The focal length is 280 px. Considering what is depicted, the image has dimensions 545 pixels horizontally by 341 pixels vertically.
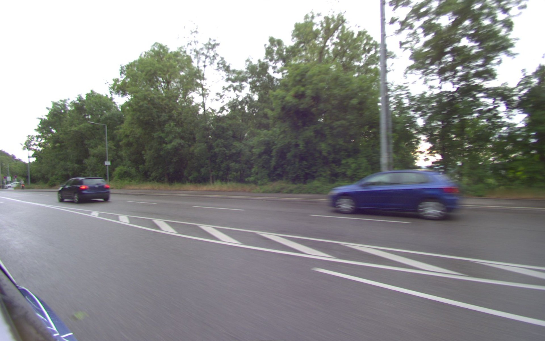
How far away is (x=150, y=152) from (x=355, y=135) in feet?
88.3

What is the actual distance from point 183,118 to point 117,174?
1399 centimetres

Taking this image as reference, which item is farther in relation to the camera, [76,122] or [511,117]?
[76,122]

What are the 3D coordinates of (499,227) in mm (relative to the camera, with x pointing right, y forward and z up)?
(5619, 6890, -1374)

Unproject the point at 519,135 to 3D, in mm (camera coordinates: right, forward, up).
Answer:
(10426, 11774, 1353)

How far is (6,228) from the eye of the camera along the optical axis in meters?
8.49

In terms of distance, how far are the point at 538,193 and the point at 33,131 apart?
3039 inches

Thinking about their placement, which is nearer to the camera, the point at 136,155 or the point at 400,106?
the point at 400,106

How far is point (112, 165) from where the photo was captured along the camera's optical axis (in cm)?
3778

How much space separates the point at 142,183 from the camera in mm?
34048

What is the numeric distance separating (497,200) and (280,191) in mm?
11531

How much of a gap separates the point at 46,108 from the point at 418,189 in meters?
58.2

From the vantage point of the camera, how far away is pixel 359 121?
1631cm

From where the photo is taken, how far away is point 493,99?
13.6m

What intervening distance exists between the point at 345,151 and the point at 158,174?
20899 mm

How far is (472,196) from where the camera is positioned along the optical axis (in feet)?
24.5

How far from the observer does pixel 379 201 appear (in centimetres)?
892

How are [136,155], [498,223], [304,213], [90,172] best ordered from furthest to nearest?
[90,172] → [136,155] → [304,213] → [498,223]

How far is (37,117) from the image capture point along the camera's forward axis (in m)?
45.6

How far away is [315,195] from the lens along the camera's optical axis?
619 inches

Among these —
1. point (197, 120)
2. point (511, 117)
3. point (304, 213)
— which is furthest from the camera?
point (197, 120)

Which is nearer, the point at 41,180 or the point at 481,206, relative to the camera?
the point at 481,206

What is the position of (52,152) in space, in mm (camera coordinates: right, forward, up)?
(-43339, 56862, 3342)
